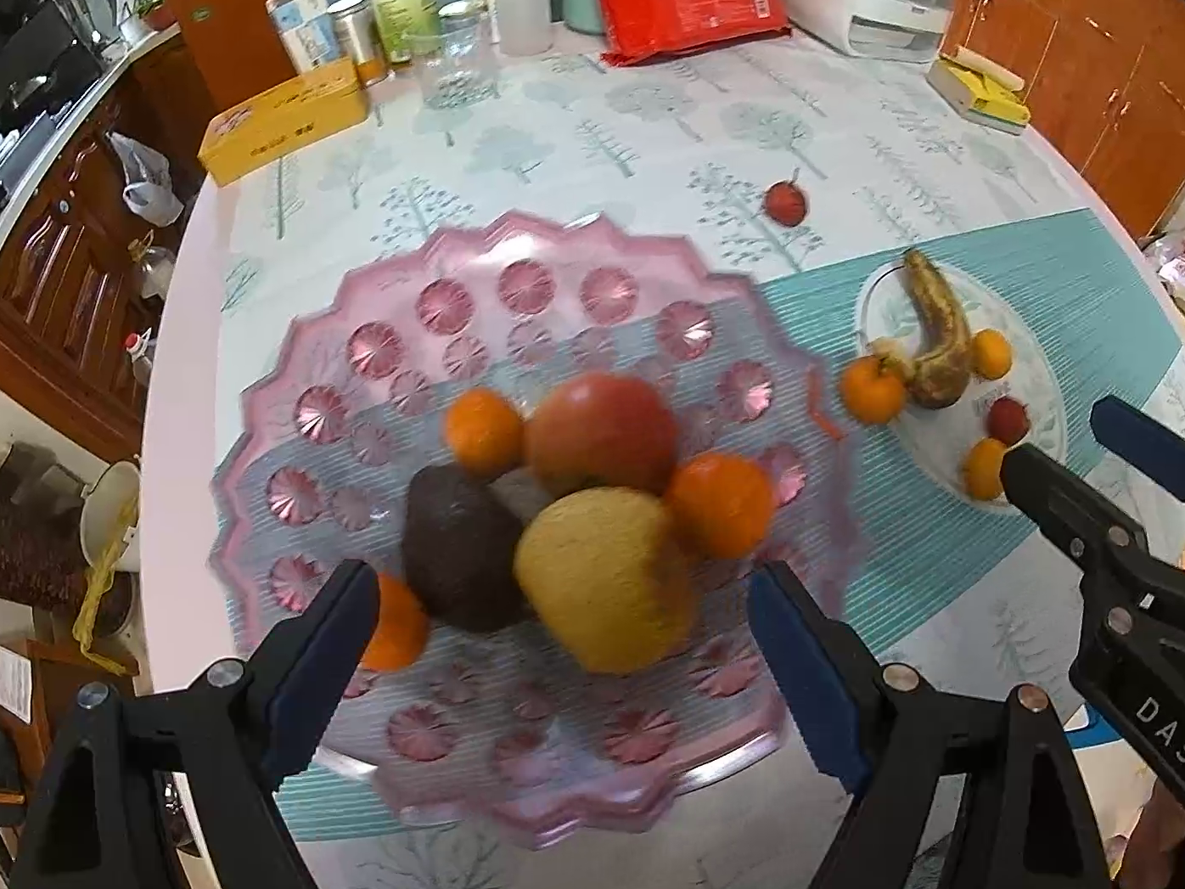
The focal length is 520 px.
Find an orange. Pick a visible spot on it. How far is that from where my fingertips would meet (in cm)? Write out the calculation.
Where the fingertips would meet: at (556, 564), depth ~ 13.1 cm
Orange: at (718, 497), depth ~ 18.8 cm
Ahead = object depth - fingertip depth = 18.8 - 13.1 = 5.7 cm
Right of the fingertips ~ 6.0 cm
Down from the fingertips ~ -0.9 cm
Total distance = sqrt(ahead**2 + right**2 + down**2) = sqrt(5.7**2 + 6.0**2 + (-0.9)**2) = 8.3 cm
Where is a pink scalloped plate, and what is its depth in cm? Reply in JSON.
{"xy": [497, 728], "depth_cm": 18.3}
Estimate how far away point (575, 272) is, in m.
0.259
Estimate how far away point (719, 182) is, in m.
0.361
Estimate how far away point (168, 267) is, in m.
1.191
